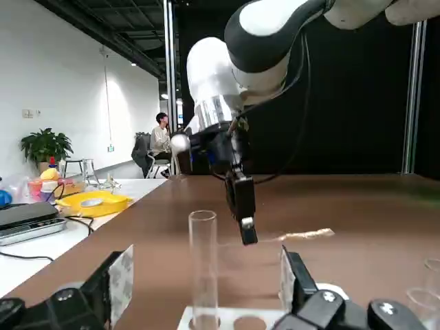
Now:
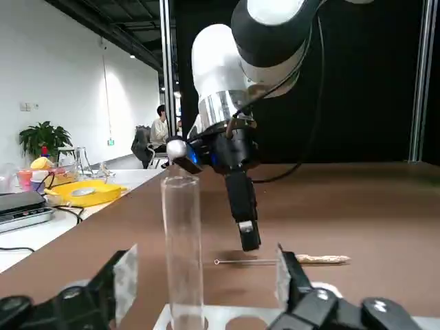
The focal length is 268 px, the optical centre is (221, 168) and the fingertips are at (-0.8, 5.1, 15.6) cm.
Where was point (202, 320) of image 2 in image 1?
[216, 320]
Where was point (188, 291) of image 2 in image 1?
[208, 294]
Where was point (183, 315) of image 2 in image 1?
[203, 315]
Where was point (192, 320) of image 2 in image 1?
[209, 319]
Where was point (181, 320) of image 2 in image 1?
[201, 318]
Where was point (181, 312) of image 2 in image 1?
[201, 311]
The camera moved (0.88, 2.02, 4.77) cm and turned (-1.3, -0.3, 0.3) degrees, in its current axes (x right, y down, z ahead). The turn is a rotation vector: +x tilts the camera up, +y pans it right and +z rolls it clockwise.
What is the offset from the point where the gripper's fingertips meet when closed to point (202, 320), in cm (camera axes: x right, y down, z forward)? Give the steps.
Same point in image 1: (216, 320)
Lens distortion: small
With the camera's turn undone = (216, 320) rotated by (1.3, 0.3, -0.3) degrees = (218, 312)
Parallax in x = 218 − 202 = 16 px
Pixels from centre = 218 − 221 = -3 px
Depth = (focal length × move right − pixels from centre × move ahead) ÷ parallax = (268 × 0.88 − (-3) × 4.77) ÷ 16 = (235.84 − (-14.31)) ÷ 16 = 250.15 ÷ 16 = 15.6 cm
Right of the camera ≈ -1.1 cm
Down from the camera ≈ 9.0 cm
Offset = (right, down, depth) − fingertips = (-1.1, 9.0, 15.6) − (-0.8, 5.1, 15.6) = (-0.3, 3.9, 0.0) cm
Between the fingers? no
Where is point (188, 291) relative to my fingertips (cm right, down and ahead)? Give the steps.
Same point in image 1: (208, 294)
Lens distortion: small
With the camera's turn undone = (208, 294) rotated by (1.3, 0.3, -0.3) degrees = (210, 287)
Parallax in x = 210 − 188 = 22 px
Pixels from centre = 210 − 221 = -11 px
Depth = (focal length × move right − pixels from centre × move ahead) ÷ parallax = (268 × 0.88 − (-11) × 4.77) ÷ 22 = (235.84 − (-52.47)) ÷ 22 = 288.31 ÷ 22 = 13.1 cm
Right of the camera = (x − centre x) × depth ÷ focal length = (188 − 221) × 13.1 ÷ 268 = -1.6 cm
Down from the camera = (y − centre y) × depth ÷ focal length = (291 − 168) × 13.1 ÷ 268 = 6.0 cm
Offset = (right, down, depth) − fingertips = (-1.6, 6.0, 13.1) − (-0.8, 5.1, 15.6) = (-0.8, 0.9, -2.5) cm
Between the fingers? maybe
